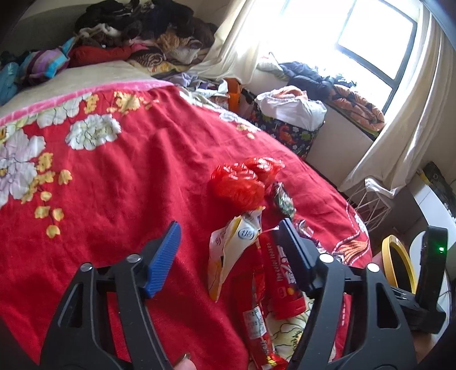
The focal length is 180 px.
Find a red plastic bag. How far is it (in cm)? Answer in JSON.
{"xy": [235, 183], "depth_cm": 18.1}
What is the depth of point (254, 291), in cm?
12.3
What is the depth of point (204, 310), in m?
0.102
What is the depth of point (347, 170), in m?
1.248
